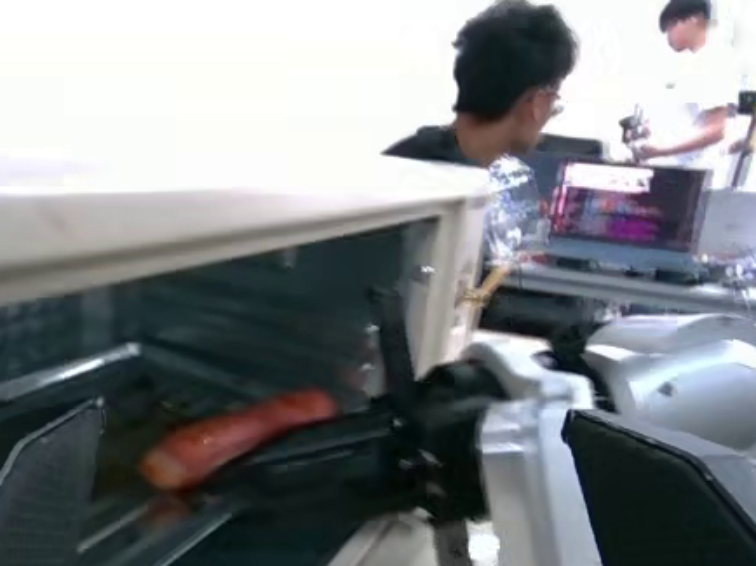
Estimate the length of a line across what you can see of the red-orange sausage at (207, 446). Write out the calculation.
Real size ≈ 8.0 cm
Endpoints: (145, 478), (321, 390)
Apparent size = √((321 − 145)² + (478 − 390)²) = 197 px
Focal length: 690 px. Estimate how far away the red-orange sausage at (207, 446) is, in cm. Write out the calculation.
Distance from the camera = focal length × real size ÷ apparent size = 690 × 8.0 ÷ 197 = 28.0 cm
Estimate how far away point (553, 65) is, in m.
0.973
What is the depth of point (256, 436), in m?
0.261
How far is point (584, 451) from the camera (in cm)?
9.8
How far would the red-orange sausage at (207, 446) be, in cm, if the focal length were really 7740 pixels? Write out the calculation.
Distance from the camera = focal length × real size ÷ apparent size = 7740 × 8.0 ÷ 197 = 314.3 cm
